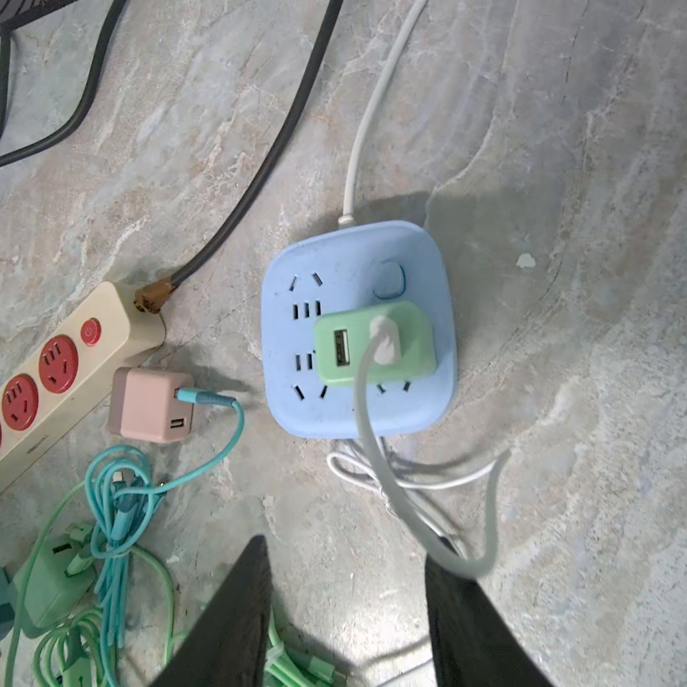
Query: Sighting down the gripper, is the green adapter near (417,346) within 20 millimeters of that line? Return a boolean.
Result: False
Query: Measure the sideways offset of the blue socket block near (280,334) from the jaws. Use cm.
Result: Left: 3.3 centimeters
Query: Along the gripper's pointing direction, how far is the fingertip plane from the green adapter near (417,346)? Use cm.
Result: 7.0 centimeters
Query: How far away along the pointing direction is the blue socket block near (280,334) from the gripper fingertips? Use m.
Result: 0.122 meters
